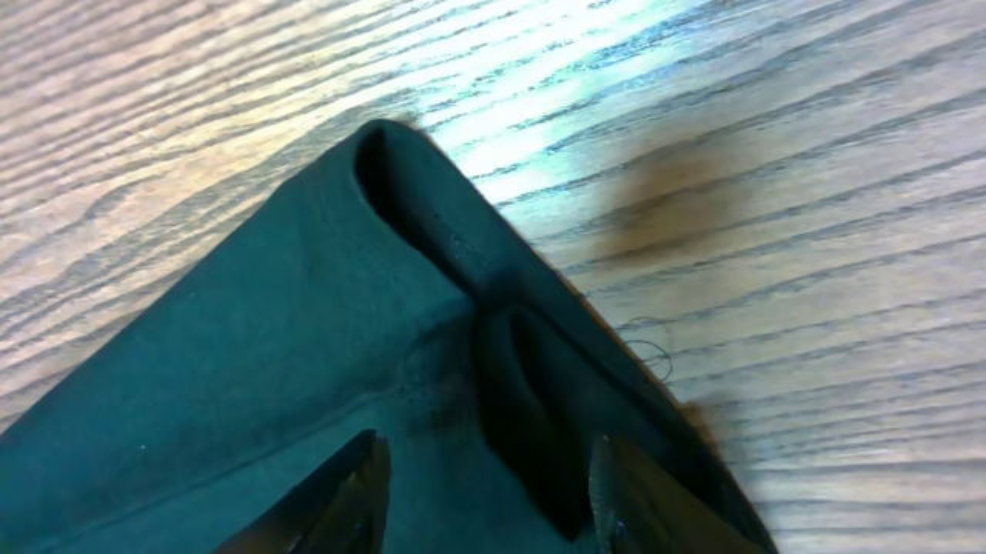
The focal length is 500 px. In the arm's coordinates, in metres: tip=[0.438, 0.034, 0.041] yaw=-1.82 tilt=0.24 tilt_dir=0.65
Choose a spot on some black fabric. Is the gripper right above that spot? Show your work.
Black fabric: at (375, 314)
Going straight down, the gripper lands at: (519, 361)
Error right in the image ≈ -0.042 m
Error up in the image ≈ 0.009 m
Image right, in the arm's axes = (cos(yaw), sin(yaw)) = (cos(-1.82), sin(-1.82)) = (-0.247, -0.969)
Image up, in the arm's axes = (-sin(yaw), cos(yaw)) = (0.969, -0.247)
Move = error right * image right + error up * image up = -0.042 * (-0.247, -0.969) + 0.009 * (0.969, -0.247) = (0.019, 0.038) m
Target = tip + move = (0.438, 0.034) + (0.019, 0.038) = (0.457, 0.072) m
Distance to move = sqrt(0.019^2 + 0.038^2) = 0.042 m
Lined up (within 0.02 m)? 0.042 >= 0.02, so no
